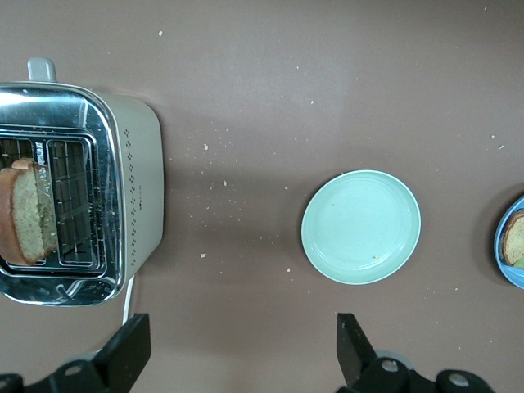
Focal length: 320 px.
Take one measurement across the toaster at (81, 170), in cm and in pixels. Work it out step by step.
Physical size: about 24.1 cm
Edges: (81, 88), (81, 304)
Apparent size = 304 - 88 = 216 px
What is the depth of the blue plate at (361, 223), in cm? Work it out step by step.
Physical size: about 19.9 cm
Edges: (318, 270), (404, 184)
Apparent size = sqrt((404 - 318)^2 + (270 - 184)^2) = 122 px
Distance from the camera = focal length * physical size / apparent size = 320 * 19.9 / 122 = 52.2 cm
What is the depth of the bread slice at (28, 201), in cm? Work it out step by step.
Physical size: about 10.5 cm
Edges: (28, 160), (28, 264)
Apparent size = 264 - 160 = 104 px
Distance from the camera = focal length * physical size / apparent size = 320 * 10.5 / 104 = 32.3 cm
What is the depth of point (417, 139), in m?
0.514
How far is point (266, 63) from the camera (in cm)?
48.1
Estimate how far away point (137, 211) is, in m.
0.389
